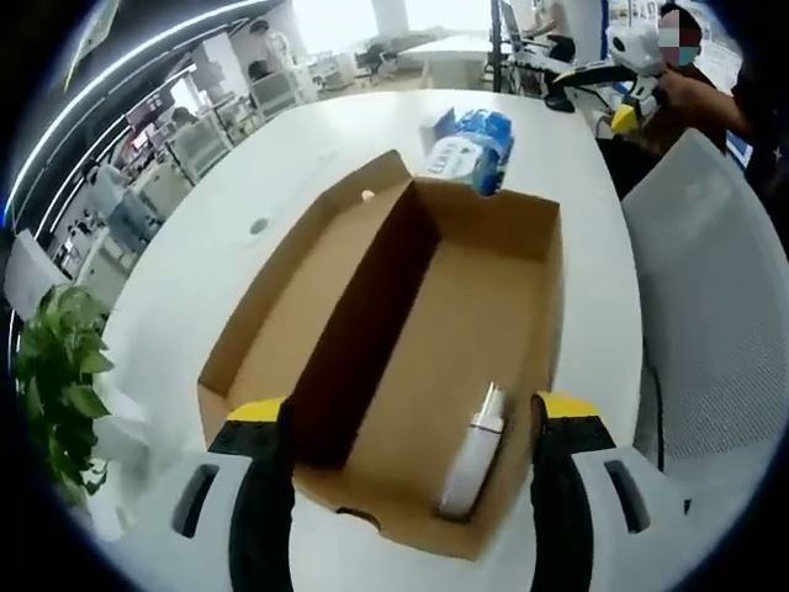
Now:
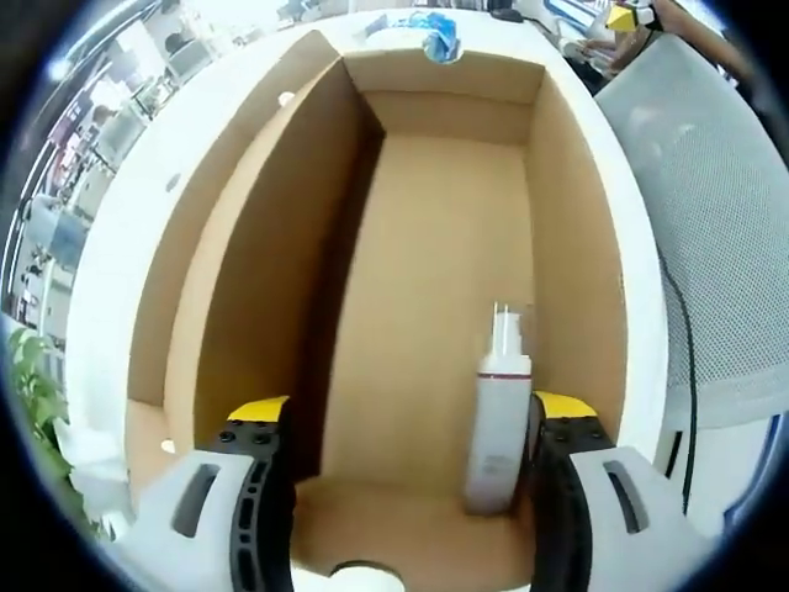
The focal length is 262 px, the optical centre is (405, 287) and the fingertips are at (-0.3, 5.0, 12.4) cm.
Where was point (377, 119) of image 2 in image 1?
[436, 226]
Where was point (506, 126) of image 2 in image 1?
[530, 245]
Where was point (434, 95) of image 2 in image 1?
[478, 216]
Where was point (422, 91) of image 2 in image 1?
[469, 214]
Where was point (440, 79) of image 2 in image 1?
[482, 207]
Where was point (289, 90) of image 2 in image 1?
[370, 189]
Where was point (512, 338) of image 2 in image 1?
[496, 406]
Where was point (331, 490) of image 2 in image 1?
[346, 480]
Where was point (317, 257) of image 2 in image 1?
[378, 325]
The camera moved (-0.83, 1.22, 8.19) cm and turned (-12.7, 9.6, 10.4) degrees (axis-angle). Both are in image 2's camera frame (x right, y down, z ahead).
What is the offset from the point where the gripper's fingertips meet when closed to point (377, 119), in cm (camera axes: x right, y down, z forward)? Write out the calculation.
In image 1: (436, 226)
Lens distortion: too large to triangulate
Depth by eye ≈ 19.4 cm
Right of the camera ≈ -2.4 cm
Down from the camera ≈ -14.7 cm
Offset = (right, down, depth) - fingertips = (-2.4, -14.7, 19.4) - (-0.3, 5.0, 12.4) = (-2.1, -19.7, 7.0) cm
If I closed now, would that point be between the fingertips? no
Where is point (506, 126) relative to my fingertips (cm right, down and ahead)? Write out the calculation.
In image 1: (530, 245)
Lens distortion: too large to triangulate
Depth by eye ≈ 18.1 cm
Right of the camera ≈ 8.6 cm
Down from the camera ≈ -13.7 cm
Offset = (right, down, depth) - fingertips = (8.6, -13.7, 18.1) - (-0.3, 5.0, 12.4) = (8.9, -18.7, 5.7) cm
If I closed now, would that point be between the fingertips? no
